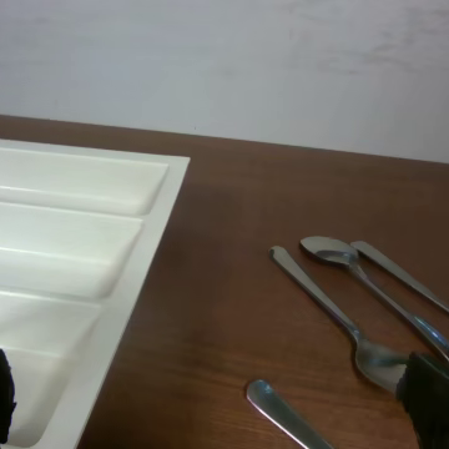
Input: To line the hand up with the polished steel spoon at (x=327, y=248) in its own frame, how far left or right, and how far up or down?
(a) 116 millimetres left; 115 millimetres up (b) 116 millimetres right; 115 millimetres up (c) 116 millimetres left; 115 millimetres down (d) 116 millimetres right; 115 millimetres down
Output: (d)
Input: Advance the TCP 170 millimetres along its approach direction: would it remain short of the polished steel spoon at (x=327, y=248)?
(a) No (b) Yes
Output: (b)
